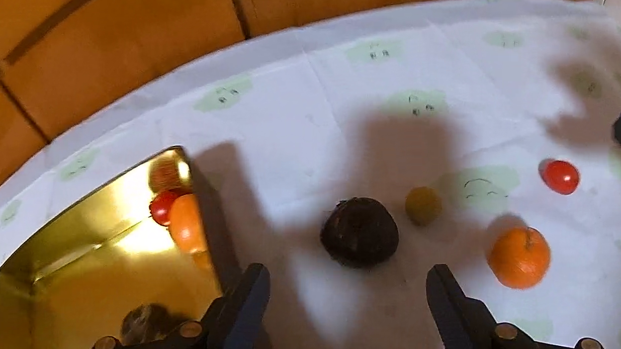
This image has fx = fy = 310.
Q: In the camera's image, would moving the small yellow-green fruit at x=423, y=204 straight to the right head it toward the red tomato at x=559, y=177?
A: yes
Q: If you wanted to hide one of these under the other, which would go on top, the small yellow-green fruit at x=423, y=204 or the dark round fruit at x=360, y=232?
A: the dark round fruit
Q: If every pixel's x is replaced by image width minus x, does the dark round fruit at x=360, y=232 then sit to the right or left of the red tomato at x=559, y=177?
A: right
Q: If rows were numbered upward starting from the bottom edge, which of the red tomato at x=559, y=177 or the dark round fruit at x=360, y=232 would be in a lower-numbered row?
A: the dark round fruit
